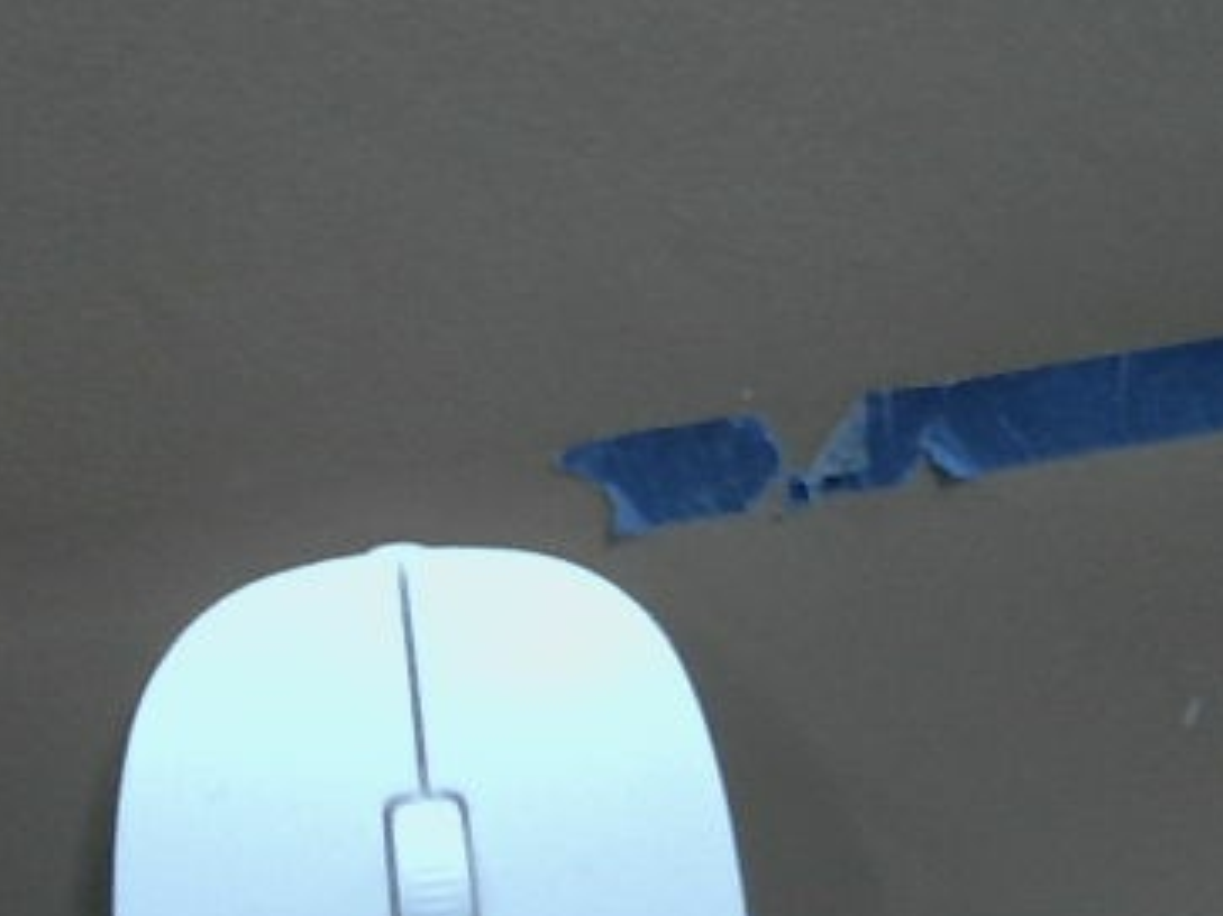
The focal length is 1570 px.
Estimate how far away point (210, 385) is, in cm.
15.4
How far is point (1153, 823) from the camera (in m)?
0.165
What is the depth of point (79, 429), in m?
0.154
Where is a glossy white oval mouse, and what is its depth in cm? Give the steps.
Location: (422, 836)
Endpoints: (119, 809), (726, 809)
Size in pixels = 726 - 119 = 607 px
Actual size ~ 5.5 cm
Depth = focal length * actual size / size in pixels = 1570 * 5.5 / 607 = 14.2 cm
